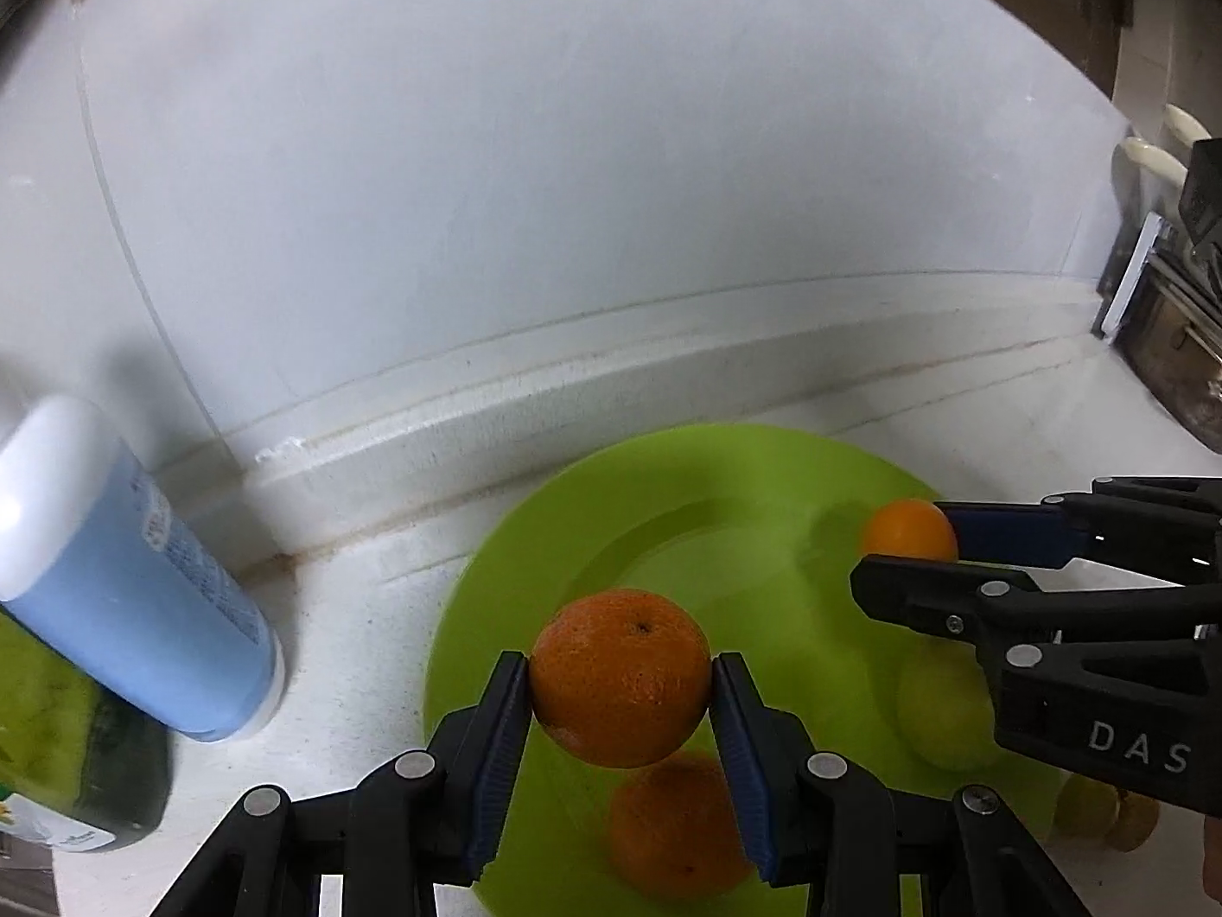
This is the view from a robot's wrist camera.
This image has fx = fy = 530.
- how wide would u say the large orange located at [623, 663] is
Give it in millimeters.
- About 37mm
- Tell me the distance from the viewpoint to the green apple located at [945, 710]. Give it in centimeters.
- About 12.4cm
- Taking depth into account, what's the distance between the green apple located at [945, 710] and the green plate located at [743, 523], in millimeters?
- About 107mm
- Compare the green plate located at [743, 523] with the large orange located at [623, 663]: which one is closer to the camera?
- The large orange
